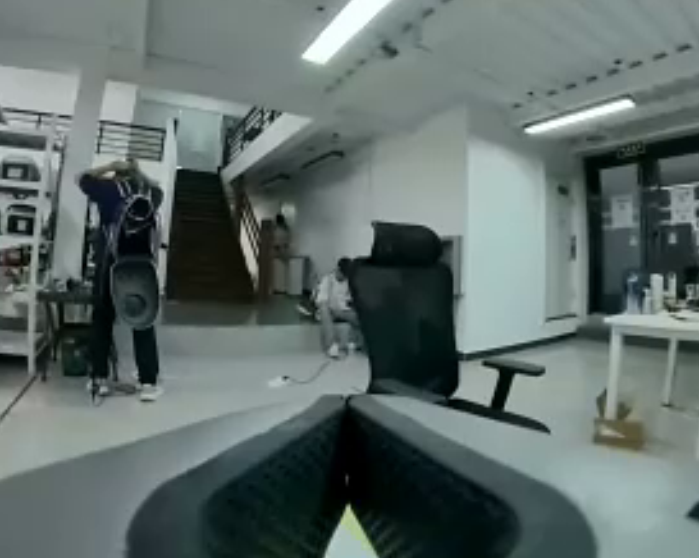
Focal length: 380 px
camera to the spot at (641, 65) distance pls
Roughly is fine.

2.7 meters

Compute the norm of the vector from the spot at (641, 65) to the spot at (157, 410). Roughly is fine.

4.8 meters

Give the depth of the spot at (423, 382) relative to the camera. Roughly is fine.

1.5 meters

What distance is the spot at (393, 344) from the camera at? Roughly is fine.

1.4 meters

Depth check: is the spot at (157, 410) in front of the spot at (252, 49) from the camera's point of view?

Yes

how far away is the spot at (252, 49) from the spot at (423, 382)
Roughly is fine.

3.1 meters

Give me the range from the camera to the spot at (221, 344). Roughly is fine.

3.7 meters

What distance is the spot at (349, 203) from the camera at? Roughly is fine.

5.5 meters

